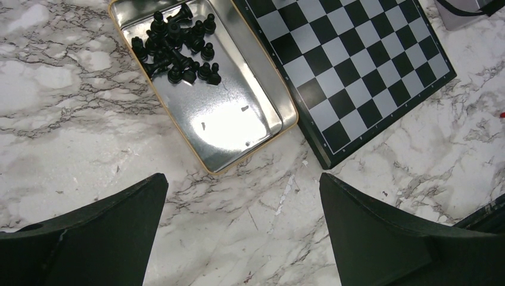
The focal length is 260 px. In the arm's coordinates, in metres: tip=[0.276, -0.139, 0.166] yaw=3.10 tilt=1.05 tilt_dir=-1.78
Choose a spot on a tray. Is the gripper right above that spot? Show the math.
Tray: pixel (230, 116)
Spot straight below the gripper: (208, 181)
Error right in the image ~ 0.024 m
Error up in the image ~ 0.077 m
Image right, in the arm's axes = (cos(yaw), sin(yaw)) = (cos(3.10), sin(3.10)) = (-0.999, 0.042)
Image up, in the arm's axes = (-sin(yaw), cos(yaw)) = (-0.042, -0.999)
Move = error right * image right + error up * image up = 0.024 * (-0.999, 0.042) + 0.077 * (-0.042, -0.999) = (-0.027, -0.076) m
New position = tip + move = (0.276, -0.139) + (-0.027, -0.076) = (0.249, -0.215) m
Distance to move = sqrt((-0.027)**2 + (-0.076)**2) = 0.081 m
Lined up (within 0.02 m)? 0.081 >= 0.02, so no
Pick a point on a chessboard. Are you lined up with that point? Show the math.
Chessboard: pixel (355, 50)
Spot straight below the gripper: (208, 181)
Error right in the image ~ 0.191 m
Error up in the image ~ 0.178 m
Image right, in the arm's axes = (cos(yaw), sin(yaw)) = (cos(3.10), sin(3.10)) = (-0.999, 0.042)
Image up, in the arm's axes = (-sin(yaw), cos(yaw)) = (-0.042, -0.999)
Move = error right * image right + error up * image up = 0.191 * (-0.999, 0.042) + 0.178 * (-0.042, -0.999) = (-0.198, -0.170) m
New position = tip + move = (0.276, -0.139) + (-0.198, -0.170) = (0.078, -0.309) m
Distance to move = sqrt((-0.198)**2 + (-0.170)**2) = 0.261 m
Lined up (within 0.02 m)? 0.261 >= 0.02, so no
